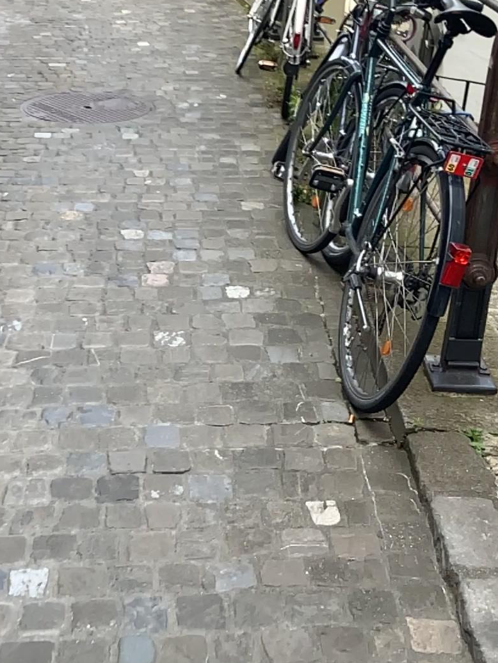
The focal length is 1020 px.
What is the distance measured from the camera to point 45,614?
6.40 feet

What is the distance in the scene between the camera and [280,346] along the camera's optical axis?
2960mm

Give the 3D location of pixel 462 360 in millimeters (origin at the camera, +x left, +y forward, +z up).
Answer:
(-567, 2754, -75)

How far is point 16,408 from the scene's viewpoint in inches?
102

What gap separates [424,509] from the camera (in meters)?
2.28

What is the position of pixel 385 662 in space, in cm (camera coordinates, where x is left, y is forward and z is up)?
(-24, 189, -59)

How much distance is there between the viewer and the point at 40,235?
366cm

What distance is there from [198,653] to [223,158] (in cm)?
303

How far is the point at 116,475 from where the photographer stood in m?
2.36

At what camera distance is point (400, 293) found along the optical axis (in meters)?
2.69

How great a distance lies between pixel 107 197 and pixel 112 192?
0.06 metres

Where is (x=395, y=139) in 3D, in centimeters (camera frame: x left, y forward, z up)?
(-37, 259, 49)

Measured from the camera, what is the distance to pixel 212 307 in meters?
3.18

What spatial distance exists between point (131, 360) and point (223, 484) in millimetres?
633

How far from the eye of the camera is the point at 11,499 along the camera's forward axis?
226 centimetres
